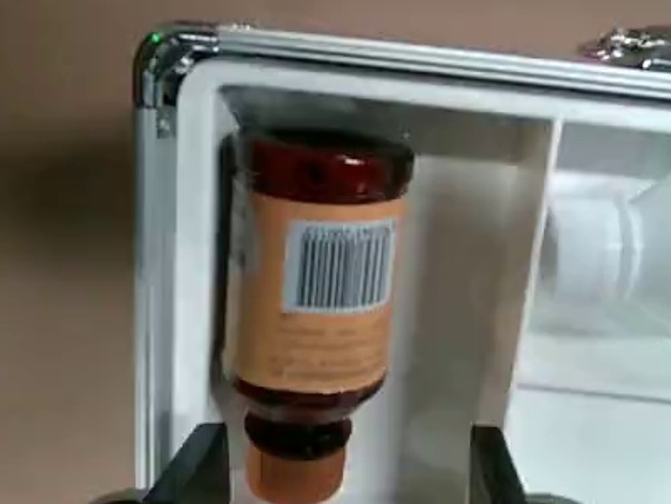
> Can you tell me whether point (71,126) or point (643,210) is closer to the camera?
Going with point (643,210).
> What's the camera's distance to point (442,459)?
Approximately 19.5 centimetres.
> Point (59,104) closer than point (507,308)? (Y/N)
N
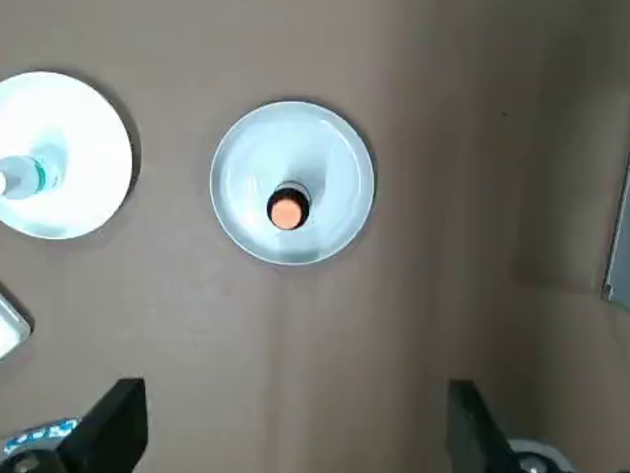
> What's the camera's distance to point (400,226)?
Approximately 60.4 centimetres.
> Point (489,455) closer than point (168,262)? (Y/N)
Y
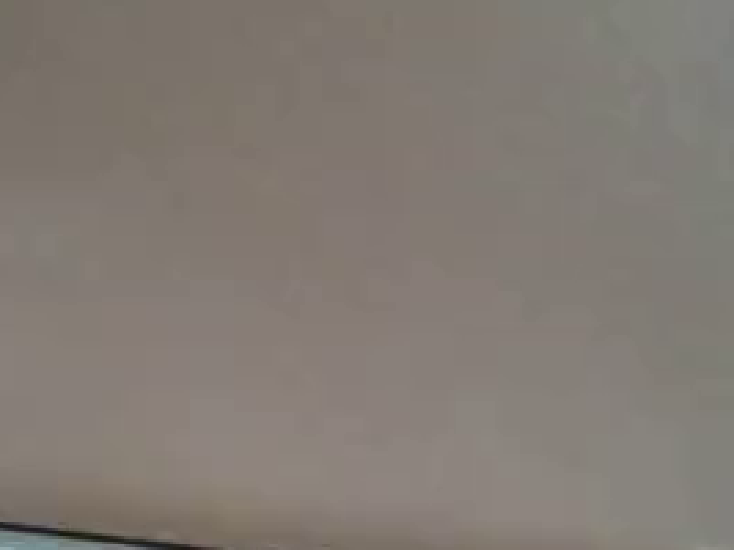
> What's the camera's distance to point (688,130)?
Approximately 19.3 centimetres.
